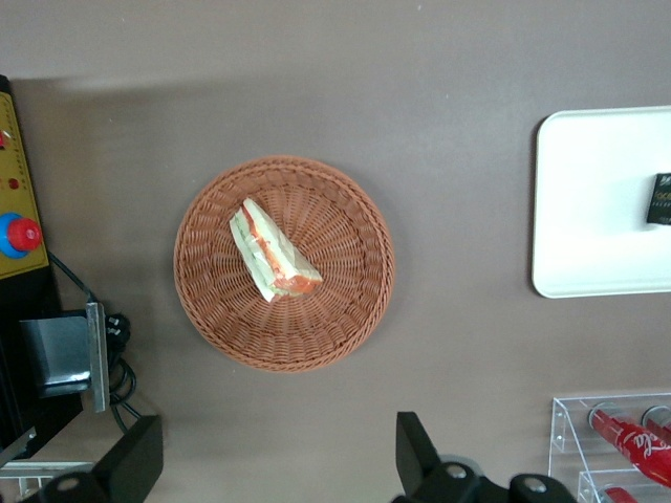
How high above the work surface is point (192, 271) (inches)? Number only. 1.5
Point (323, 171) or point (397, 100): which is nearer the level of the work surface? point (397, 100)
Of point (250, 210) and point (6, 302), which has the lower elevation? point (250, 210)
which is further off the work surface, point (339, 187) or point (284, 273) point (284, 273)
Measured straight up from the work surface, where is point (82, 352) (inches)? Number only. 2.1
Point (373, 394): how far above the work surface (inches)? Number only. 0.0
